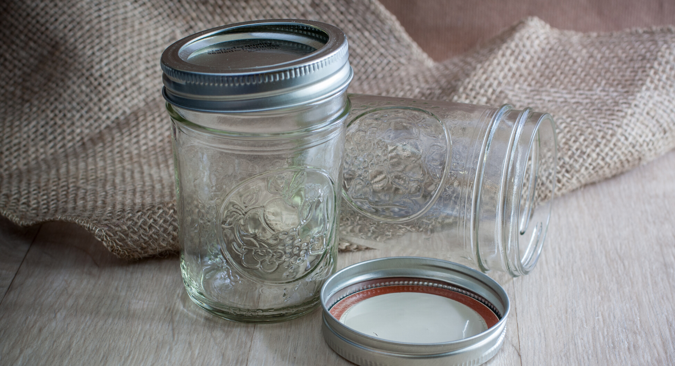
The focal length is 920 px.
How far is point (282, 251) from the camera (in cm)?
37.1
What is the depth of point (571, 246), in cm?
45.0
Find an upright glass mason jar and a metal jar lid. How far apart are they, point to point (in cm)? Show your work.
Upright glass mason jar: pixel (258, 162), depth ≈ 35.9 cm
Metal jar lid: pixel (256, 65), depth ≈ 34.6 cm
Offset in the image plane ≈ 3.6 cm
Depth offset = 35.9 - 34.6 = 1.3 cm
Straight-line distance = √(offset in the image plane² + depth offset²) = √(3.6² + 1.3²) = 3.8 cm
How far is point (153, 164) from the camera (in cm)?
49.8
